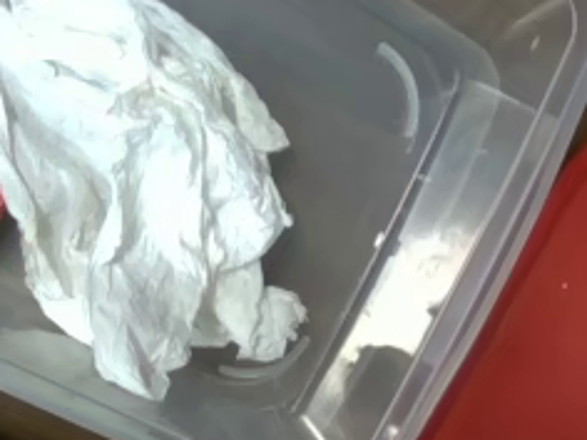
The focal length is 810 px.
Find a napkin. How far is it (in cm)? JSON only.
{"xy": [125, 155], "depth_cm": 26.4}
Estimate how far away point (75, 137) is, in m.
0.30
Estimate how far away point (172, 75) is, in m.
0.27
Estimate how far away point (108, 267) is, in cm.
27.0
